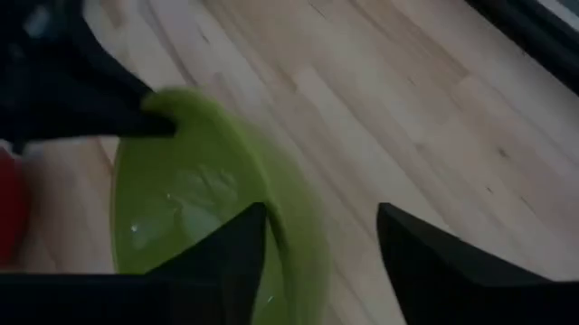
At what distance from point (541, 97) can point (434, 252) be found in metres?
0.22

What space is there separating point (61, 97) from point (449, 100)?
0.26m

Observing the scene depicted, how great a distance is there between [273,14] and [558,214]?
0.30m

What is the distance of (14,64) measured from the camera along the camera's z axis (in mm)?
131

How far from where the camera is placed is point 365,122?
0.26 m

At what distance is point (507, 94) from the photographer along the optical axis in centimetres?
22.5

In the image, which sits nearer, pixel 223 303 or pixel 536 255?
pixel 223 303

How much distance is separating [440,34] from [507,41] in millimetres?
50

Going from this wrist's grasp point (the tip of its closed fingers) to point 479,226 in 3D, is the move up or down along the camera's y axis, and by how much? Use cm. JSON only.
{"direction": "down", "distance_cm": 2.8}

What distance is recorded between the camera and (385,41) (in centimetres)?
26.3

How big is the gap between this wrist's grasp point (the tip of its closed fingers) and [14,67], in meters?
0.15

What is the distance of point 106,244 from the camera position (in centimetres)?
33.9

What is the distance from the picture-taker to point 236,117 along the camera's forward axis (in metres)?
0.30

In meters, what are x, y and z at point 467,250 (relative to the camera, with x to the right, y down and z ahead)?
(0.041, 0.020, 0.069)

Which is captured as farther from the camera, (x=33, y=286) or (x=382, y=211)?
(x=382, y=211)

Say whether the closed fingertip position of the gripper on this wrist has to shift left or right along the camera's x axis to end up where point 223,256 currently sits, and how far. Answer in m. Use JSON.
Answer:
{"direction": "left", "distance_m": 0.026}

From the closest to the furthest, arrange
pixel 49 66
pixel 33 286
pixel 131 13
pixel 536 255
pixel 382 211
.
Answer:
1. pixel 33 286
2. pixel 382 211
3. pixel 49 66
4. pixel 536 255
5. pixel 131 13

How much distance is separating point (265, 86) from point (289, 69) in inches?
1.14

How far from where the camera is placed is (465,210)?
0.23 meters

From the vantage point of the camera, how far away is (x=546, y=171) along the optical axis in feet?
0.69

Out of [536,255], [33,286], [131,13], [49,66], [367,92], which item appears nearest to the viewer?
[33,286]

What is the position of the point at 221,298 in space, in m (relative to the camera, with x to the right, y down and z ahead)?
(-0.015, 0.028, 0.060)

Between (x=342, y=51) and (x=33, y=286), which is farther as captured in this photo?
(x=342, y=51)

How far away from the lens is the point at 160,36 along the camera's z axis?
353 millimetres

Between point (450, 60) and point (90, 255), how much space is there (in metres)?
0.43

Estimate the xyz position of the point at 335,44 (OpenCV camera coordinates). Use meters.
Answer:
(0.040, -0.113, 0.278)

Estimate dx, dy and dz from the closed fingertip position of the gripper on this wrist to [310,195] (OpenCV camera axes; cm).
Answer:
(0.6, 1.0, 15.8)
